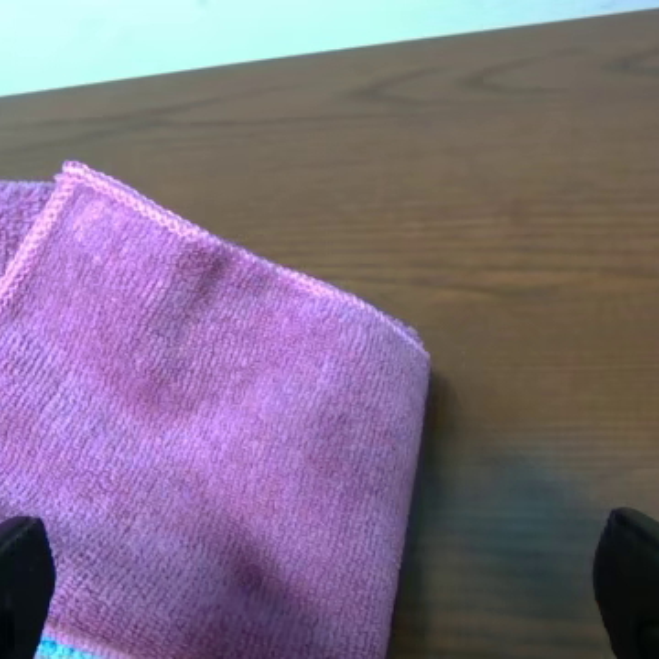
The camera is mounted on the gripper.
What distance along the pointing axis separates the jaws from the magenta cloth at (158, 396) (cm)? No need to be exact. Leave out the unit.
8

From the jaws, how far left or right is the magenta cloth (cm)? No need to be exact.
left 4

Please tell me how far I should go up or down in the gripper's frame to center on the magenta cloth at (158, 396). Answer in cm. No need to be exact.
down 2

